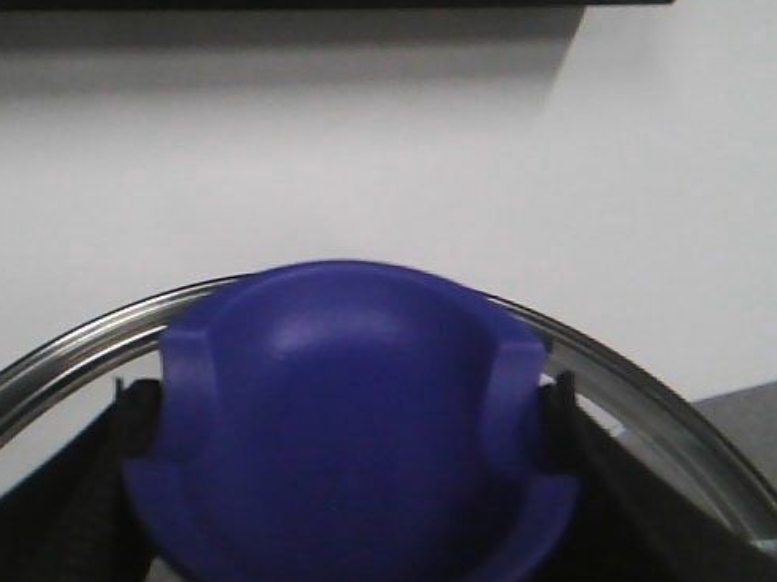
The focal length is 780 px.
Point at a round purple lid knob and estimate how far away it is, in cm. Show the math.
Position in the image: (342, 472)
Endpoints: (154, 444), (538, 444)
Span in pixels = 538 − 154 = 384 px
Real span ≈ 5.3 cm
Depth = focal length × real span ÷ span in pixels = 780 × 5.3 ÷ 384 = 10.8 cm
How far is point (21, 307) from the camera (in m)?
0.38
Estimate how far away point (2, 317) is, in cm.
37.8
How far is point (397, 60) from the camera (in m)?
0.42
